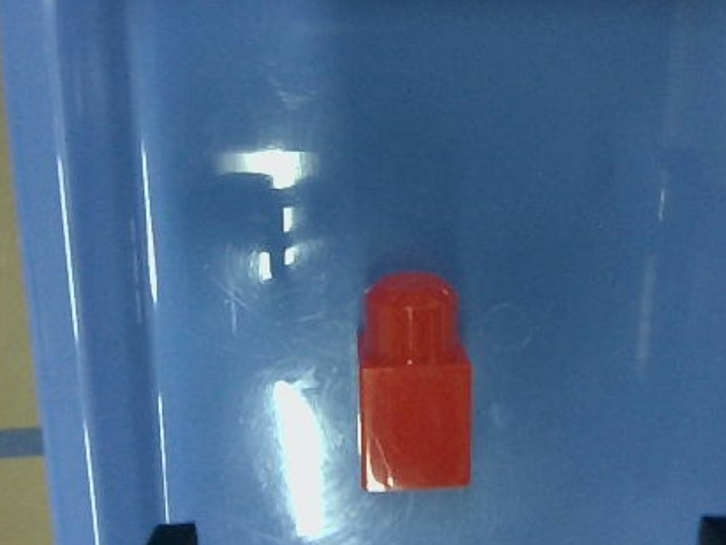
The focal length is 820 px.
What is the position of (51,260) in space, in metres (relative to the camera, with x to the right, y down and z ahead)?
(-0.083, -0.003, 0.219)

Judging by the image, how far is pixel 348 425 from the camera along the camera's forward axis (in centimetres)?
26.7

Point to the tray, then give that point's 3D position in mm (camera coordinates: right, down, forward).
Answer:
(96, 171), at (-74, -28, 228)

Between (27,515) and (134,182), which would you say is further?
(27,515)

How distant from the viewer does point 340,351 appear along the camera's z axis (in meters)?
0.26

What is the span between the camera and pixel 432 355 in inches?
9.05

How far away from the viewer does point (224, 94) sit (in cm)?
23.5

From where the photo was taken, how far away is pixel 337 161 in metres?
0.24

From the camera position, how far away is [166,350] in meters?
0.26

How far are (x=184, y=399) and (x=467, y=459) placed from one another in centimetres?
9.3

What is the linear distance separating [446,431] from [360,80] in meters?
0.10

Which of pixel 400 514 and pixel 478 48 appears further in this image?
pixel 400 514

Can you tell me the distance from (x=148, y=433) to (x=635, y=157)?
0.17 metres

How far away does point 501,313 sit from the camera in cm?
25.7

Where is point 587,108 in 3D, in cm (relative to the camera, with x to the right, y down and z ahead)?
(6.6, -4.8, 23.8)

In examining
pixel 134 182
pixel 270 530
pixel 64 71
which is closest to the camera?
pixel 64 71

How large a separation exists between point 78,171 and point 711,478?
0.734ft

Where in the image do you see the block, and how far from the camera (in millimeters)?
(414,387), 227 millimeters

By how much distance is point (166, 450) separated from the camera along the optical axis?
10.53 inches
